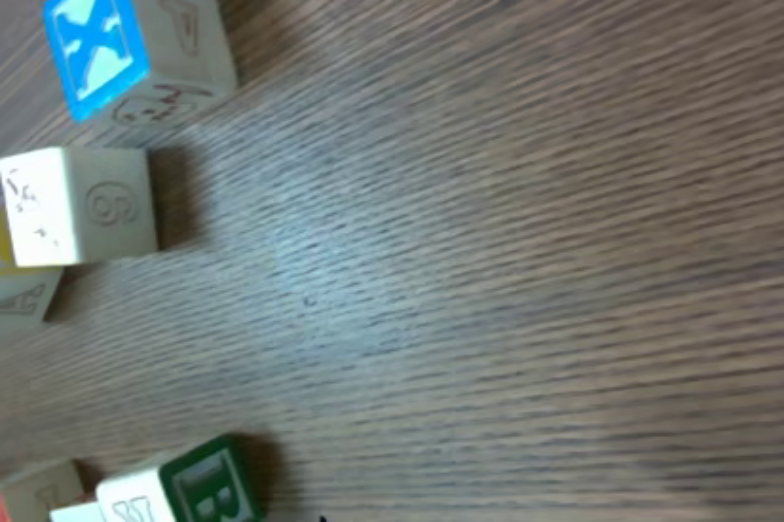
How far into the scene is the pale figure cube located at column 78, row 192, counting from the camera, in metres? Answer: It's roughly 0.159 m from the lens.
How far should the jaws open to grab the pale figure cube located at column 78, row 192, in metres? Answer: Around 0.038 m across.
